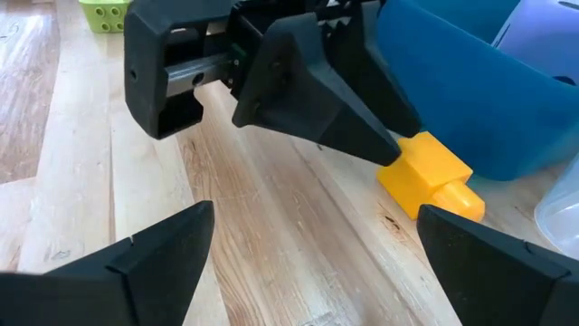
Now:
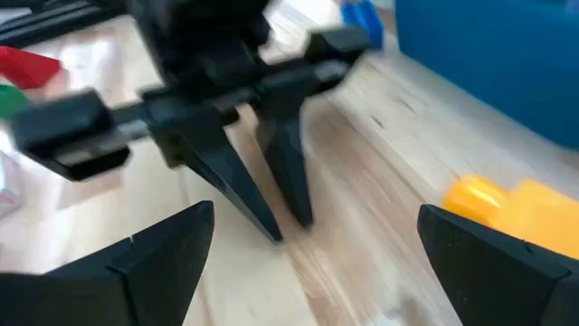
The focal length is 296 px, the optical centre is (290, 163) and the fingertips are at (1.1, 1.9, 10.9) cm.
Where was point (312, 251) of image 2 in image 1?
[238, 262]
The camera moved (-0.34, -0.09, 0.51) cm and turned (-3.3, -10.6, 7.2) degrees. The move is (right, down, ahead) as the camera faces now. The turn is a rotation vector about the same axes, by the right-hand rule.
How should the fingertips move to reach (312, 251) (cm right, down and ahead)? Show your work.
Same point in image 1: (238, 262)
Lens distortion: small
Without the rotation = (238, 262) rotated by (3.3, 10.6, -7.2) degrees = (305, 245)
Parallax in x = 305 - 312 = -7 px, too small to triangulate
Estimated depth ~ 15.1 cm
Right of the camera = (x - centre x) * depth / focal length = (312 - 290) * 15.1 / 296 = 1.1 cm
Down from the camera = (y - centre y) * depth / focal length = (251 - 163) * 15.1 / 296 = 4.5 cm
Offset = (right, down, depth) - fingertips = (1.1, 4.5, 15.1) - (1.1, 1.9, 10.9) = (0.0, 2.6, 4.2) cm
Would the fingertips close on that exact spot? no
